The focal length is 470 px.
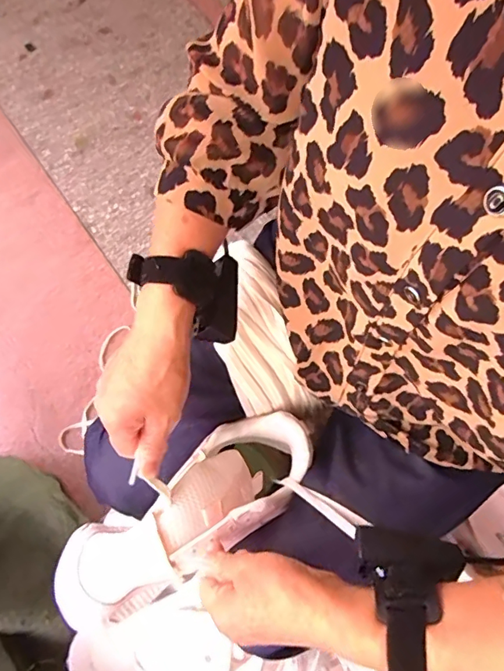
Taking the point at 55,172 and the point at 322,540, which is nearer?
the point at 322,540

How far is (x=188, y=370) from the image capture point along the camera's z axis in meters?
0.343

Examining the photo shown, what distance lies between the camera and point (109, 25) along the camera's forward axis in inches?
46.20

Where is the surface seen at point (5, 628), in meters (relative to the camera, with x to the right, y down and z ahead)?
(-0.278, 0.332, 0.526)

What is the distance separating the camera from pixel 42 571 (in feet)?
1.899

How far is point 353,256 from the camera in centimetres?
27.3

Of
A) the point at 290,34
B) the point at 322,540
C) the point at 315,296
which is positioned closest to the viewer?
the point at 290,34

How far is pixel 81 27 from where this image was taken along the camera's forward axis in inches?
46.07

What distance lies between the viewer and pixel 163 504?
394mm

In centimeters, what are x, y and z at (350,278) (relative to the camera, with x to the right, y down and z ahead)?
(6.2, -3.6, 29.6)

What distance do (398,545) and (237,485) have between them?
158 mm

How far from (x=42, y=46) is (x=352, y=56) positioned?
1229 millimetres

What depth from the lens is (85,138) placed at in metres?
1.067

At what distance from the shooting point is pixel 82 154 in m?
1.059

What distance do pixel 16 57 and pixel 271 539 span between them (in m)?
1.280

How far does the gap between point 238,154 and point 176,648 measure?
60.1 centimetres

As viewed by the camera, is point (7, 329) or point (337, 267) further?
point (7, 329)

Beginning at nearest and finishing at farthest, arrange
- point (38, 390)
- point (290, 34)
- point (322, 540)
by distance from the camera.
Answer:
point (290, 34) < point (322, 540) < point (38, 390)

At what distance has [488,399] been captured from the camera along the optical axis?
0.279 meters

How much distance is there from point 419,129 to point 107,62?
1171 mm

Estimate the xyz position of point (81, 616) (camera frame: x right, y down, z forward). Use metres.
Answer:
(-0.133, 0.219, 0.364)

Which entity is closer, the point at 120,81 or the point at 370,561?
the point at 370,561

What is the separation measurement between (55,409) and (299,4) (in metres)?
0.817
